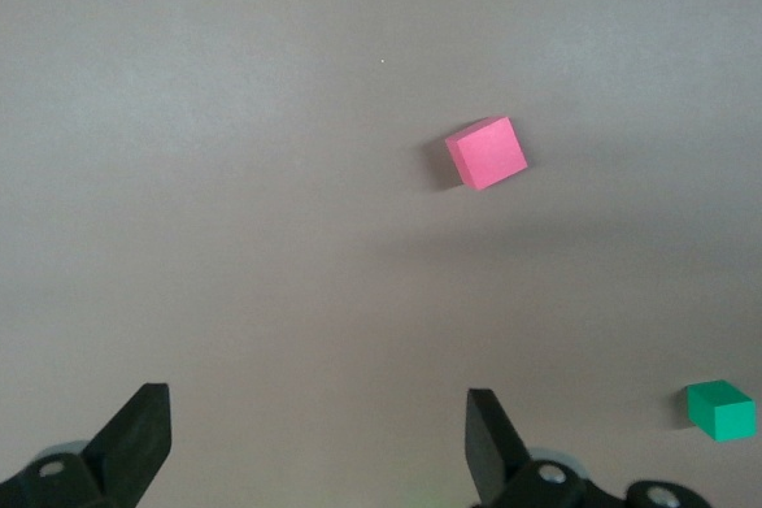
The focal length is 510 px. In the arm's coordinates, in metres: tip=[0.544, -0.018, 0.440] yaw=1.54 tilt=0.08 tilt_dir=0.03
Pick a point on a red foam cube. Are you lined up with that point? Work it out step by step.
Red foam cube: pixel (486, 150)
Where the gripper would land: (340, 217)
Offset right in the image ~ 0.156 m
Offset up in the image ~ 0.078 m
Image right, in the arm's axes = (cos(yaw), sin(yaw)) = (cos(1.54), sin(1.54)) = (0.031, 1.000)
Image up, in the arm's axes = (-sin(yaw), cos(yaw)) = (-1.000, 0.031)
Move = offset right * image right + offset up * image up = 0.156 * (0.031, 1.000) + 0.078 * (-1.000, 0.031) = (-0.073, 0.158) m
Goal = tip + move = (0.544, -0.018) + (-0.073, 0.158) = (0.471, 0.140) m
Length of the move = sqrt((-0.073)**2 + 0.158**2) = 0.174 m
Lined up (within 0.02 m)? 0.174 >= 0.02, so no
